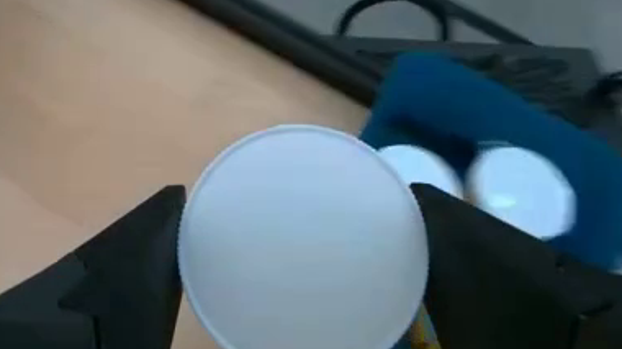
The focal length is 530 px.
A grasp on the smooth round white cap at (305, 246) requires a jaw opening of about 44 millimetres.
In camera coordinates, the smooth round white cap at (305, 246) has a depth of 93 millimetres.
